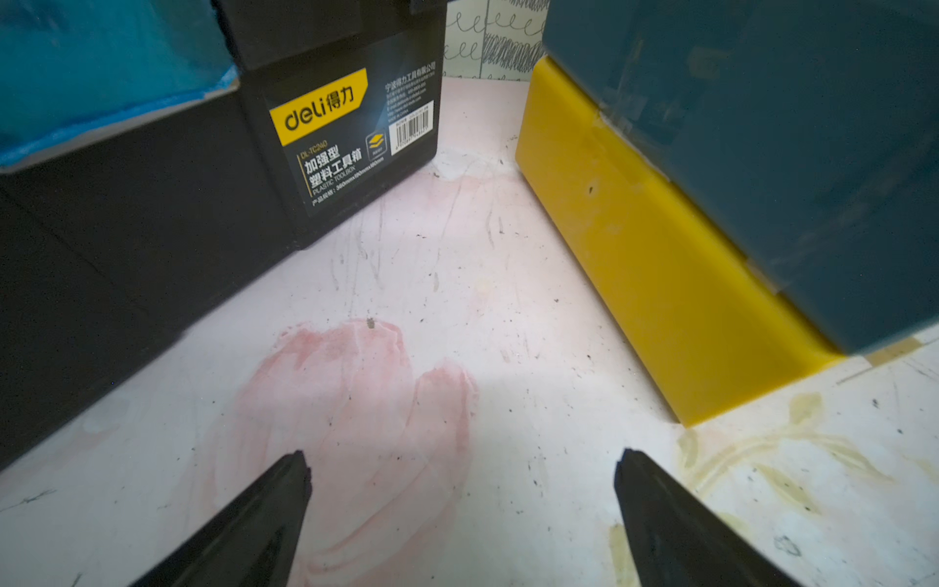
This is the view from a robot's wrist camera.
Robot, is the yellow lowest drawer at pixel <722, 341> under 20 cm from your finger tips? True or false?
True.
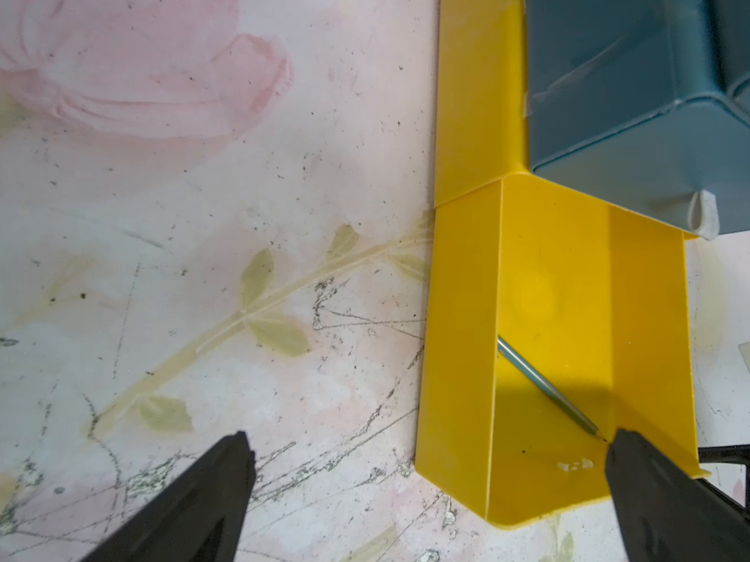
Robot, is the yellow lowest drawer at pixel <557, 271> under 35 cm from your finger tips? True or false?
True.
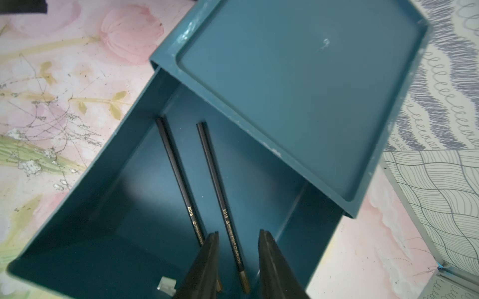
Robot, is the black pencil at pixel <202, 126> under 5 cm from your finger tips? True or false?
False.
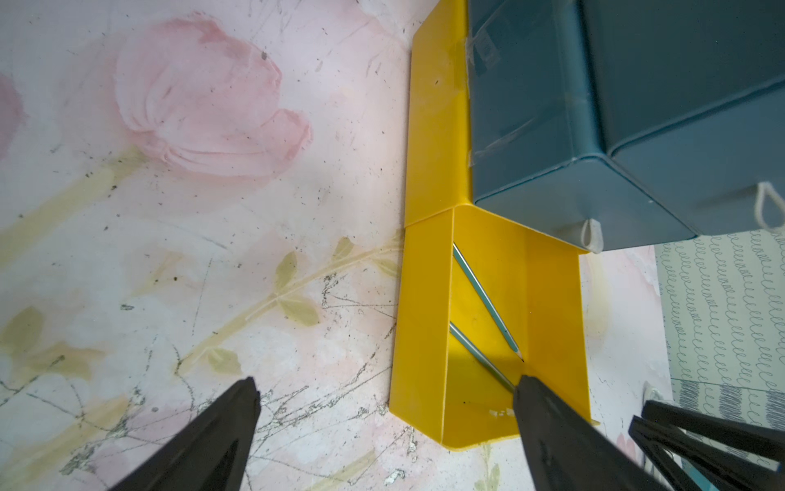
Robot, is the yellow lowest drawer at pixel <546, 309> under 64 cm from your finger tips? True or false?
True.
